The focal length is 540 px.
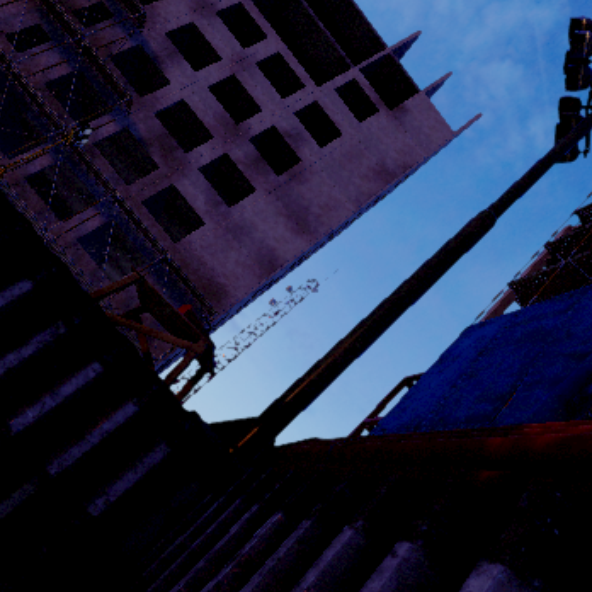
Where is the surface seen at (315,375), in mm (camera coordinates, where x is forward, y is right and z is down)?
(6840, 271, 1010)

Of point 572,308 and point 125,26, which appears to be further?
point 125,26

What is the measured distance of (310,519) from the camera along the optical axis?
9.75 feet

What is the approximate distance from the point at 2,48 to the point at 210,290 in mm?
16629

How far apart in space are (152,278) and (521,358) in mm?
19524

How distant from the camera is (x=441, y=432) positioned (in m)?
3.45

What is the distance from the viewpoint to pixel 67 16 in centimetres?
3046

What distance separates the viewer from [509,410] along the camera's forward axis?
15141 mm

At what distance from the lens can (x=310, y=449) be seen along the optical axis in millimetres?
4604

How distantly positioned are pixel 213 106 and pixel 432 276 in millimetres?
29421

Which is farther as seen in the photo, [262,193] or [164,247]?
[262,193]

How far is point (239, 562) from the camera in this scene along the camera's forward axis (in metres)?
3.22

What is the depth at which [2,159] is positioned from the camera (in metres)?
29.0

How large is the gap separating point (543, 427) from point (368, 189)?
35.2 m

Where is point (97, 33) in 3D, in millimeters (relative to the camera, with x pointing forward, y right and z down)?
(32765, -11212, -15022)

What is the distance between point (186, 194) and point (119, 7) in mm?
12116

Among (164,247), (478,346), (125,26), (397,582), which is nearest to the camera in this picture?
(397,582)

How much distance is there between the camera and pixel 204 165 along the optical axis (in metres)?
33.1

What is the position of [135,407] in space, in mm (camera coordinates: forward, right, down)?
(5319, -1511, 1076)

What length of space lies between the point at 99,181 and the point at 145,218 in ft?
9.60

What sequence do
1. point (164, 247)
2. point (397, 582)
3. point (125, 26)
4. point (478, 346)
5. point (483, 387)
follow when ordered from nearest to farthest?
point (397, 582) → point (483, 387) → point (478, 346) → point (164, 247) → point (125, 26)

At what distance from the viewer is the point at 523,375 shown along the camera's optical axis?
694 inches

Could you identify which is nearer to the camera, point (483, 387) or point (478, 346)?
point (483, 387)
